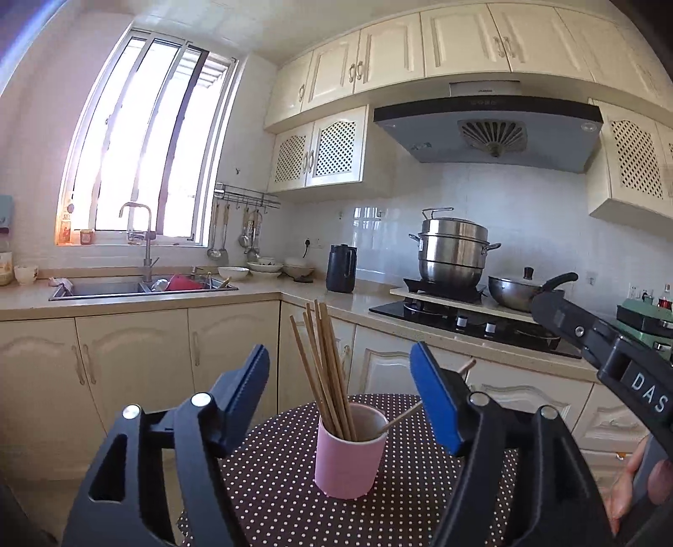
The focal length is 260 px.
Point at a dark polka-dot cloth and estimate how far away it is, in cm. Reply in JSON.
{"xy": [278, 484], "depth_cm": 24.8}
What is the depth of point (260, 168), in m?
1.485
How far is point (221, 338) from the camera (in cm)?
88.6
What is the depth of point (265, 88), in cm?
134.1
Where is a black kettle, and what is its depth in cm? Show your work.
Location: (342, 268)
Edges: (328, 266), (356, 270)
Size in the image = sqrt((356 - 328)^2 + (270 - 266)^2) = 28 px
Physical size ≈ 13.4 cm
Distance = focal length * physical size / size in the image = 260 * 13.4 / 28 = 124.4 cm
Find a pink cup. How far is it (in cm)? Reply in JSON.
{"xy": [350, 455], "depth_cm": 22.2}
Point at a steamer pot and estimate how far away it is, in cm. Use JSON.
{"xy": [454, 252], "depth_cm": 83.5}
